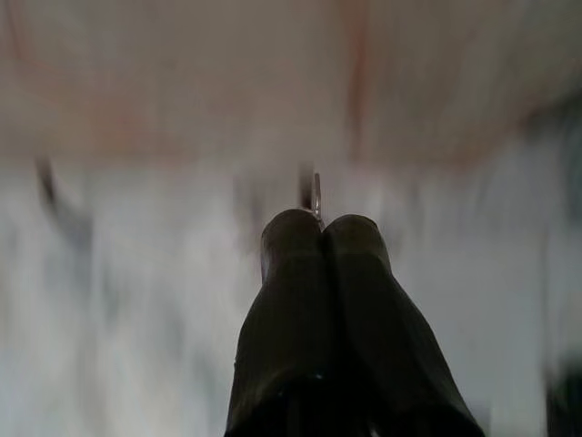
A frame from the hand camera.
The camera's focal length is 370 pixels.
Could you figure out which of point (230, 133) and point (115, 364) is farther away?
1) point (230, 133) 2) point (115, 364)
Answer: 2) point (115, 364)
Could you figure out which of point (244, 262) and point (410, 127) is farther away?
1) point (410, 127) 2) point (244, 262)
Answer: 2) point (244, 262)
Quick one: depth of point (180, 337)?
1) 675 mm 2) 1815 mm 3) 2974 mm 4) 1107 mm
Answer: 1) 675 mm
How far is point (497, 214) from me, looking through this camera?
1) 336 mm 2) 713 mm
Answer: 2) 713 mm
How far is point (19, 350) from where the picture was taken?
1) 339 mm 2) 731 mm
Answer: 2) 731 mm
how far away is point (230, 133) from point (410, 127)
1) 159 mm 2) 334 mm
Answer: 1) 159 mm
